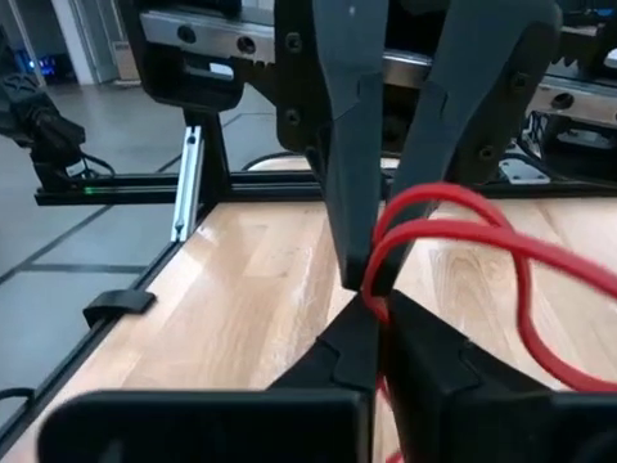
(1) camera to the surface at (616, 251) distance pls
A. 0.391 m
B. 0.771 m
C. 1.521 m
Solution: A
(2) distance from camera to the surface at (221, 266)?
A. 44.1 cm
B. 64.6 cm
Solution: A
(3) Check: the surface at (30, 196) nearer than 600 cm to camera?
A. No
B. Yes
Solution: B
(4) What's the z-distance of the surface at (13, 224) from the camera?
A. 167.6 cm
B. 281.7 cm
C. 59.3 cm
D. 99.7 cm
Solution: B
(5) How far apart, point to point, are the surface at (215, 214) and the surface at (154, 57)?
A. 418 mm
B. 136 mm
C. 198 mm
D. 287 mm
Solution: A
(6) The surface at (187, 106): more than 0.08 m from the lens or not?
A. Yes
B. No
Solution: A
